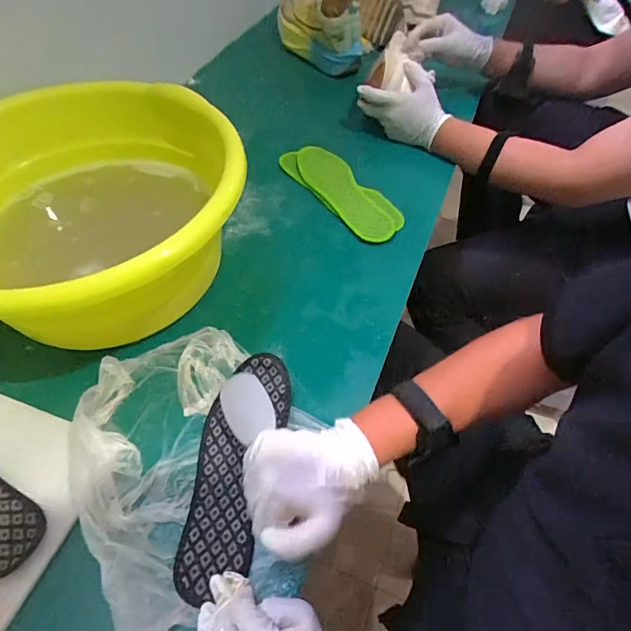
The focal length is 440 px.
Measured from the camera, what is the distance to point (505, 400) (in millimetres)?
409

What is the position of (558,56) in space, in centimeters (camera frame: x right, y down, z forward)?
(48.7, -52.0, 87.4)

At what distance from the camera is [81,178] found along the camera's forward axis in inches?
24.63

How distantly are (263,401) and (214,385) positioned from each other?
0.223ft

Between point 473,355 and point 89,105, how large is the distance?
0.562 metres

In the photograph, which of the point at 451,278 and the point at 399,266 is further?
the point at 451,278

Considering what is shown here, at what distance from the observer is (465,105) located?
0.935 m

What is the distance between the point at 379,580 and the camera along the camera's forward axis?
1.018 m

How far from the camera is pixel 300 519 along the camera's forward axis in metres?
0.351

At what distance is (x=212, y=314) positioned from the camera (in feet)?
1.897

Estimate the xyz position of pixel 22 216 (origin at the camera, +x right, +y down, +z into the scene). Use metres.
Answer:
(-0.386, -0.131, 0.576)

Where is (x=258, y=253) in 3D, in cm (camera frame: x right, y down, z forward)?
(-8.5, -9.2, 64.9)

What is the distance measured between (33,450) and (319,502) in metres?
0.321

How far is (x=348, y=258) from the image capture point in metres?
0.645

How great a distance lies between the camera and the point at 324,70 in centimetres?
95.6

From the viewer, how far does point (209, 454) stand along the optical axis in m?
0.461

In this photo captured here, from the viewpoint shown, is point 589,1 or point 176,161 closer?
point 176,161

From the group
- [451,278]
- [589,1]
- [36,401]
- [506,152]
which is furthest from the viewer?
[589,1]

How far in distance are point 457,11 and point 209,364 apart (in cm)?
122.0

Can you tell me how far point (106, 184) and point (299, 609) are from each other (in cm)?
57.7

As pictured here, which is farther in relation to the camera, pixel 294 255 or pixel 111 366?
pixel 294 255

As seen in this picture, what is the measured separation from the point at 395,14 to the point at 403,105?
372 millimetres

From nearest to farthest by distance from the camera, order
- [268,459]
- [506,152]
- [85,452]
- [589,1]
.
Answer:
[268,459]
[85,452]
[506,152]
[589,1]
